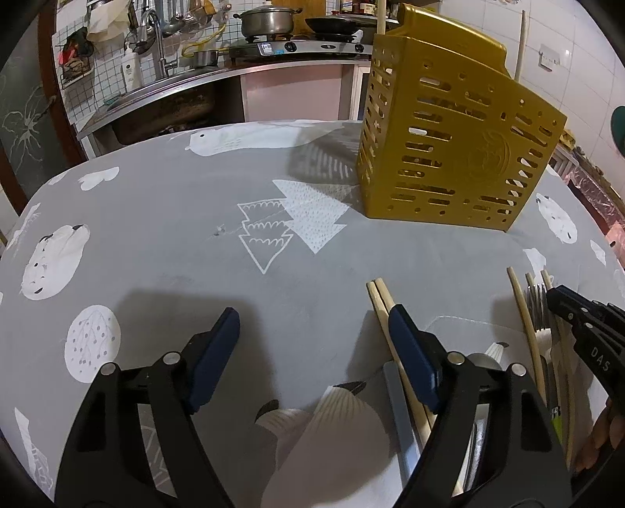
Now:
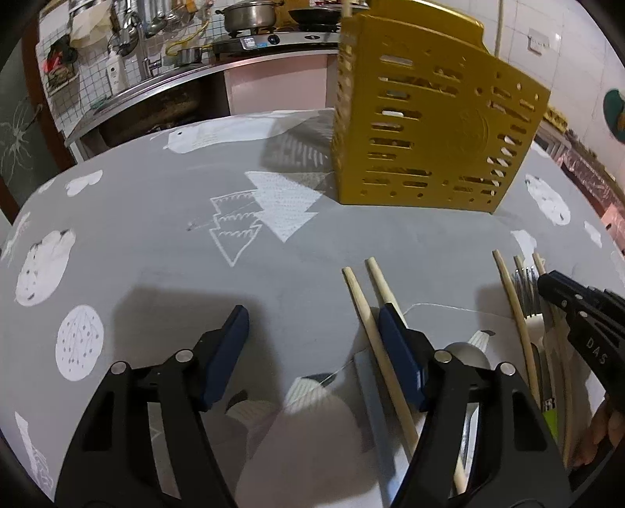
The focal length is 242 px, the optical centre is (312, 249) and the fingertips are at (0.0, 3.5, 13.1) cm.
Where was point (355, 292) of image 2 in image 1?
[378, 305]
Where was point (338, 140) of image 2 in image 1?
[366, 155]
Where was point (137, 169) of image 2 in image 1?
[157, 169]
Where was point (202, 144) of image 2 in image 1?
[225, 149]
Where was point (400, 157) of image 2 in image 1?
[428, 176]
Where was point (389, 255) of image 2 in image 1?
[411, 271]
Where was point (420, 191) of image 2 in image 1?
[443, 209]
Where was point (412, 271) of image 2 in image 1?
[434, 286]
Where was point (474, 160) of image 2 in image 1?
[494, 181]
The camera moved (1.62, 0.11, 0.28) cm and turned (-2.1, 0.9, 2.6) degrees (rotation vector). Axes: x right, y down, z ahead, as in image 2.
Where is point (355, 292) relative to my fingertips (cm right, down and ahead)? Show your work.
Match in image 1: (378, 305)
Lens distortion: too large to triangulate
Depth: about 12.7 cm
Right of the camera = (x - centre x) * depth / focal length = (355 - 312) * 12.7 / 242 = 2.3 cm
Down from the camera = (y - centre y) * depth / focal length = (292 - 249) * 12.7 / 242 = 2.3 cm
From the fingertips = (right, down, depth) - fingertips = (2.3, 2.3, 12.7) - (0.0, 3.5, 13.1) = (2.3, -1.2, -0.4) cm
Would the fingertips close on that exact spot? maybe
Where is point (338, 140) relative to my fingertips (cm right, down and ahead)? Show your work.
Match in image 1: (366, 155)
Lens distortion: too large to triangulate
Depth: about 16.9 cm
Right of the camera: about 1.9 cm
Down from the camera: about -8.1 cm
From the fingertips = (right, down, depth) - fingertips = (1.9, -8.1, 16.9) - (0.0, 3.5, 13.1) = (1.9, -11.6, 3.8) cm
Would the fingertips close on that exact spot? no
